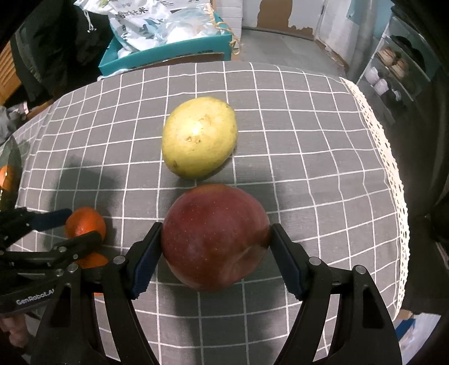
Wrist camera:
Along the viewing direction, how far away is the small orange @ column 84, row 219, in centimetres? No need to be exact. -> Estimated at 13 cm.
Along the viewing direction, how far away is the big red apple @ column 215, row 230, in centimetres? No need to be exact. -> Estimated at 8 cm.
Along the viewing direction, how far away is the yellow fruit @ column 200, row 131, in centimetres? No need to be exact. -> Estimated at 13 cm.
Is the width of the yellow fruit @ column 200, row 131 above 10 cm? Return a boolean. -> False
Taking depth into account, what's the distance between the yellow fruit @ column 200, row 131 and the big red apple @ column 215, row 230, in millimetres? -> About 81 mm apart.
